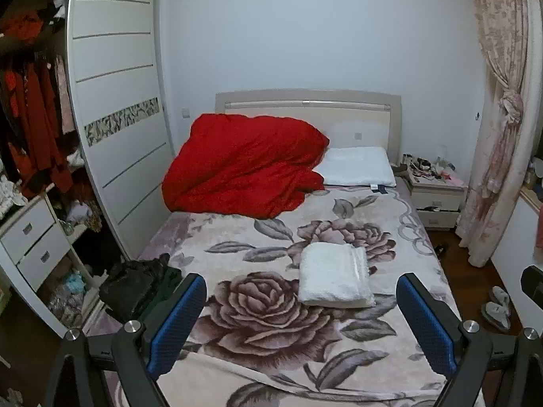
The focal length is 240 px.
Pushing the wardrobe seen at 114,93 in a straight line until it touches the cluttered nightstand seen at 436,189: which way does the wardrobe seen at 114,93 travel in the camera's view, left or right? Return JSON. -> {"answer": "right"}
Could the gripper sweep through the whole left half of the photo and hit the white pillow seen at 356,168? Return JSON. -> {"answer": "no"}
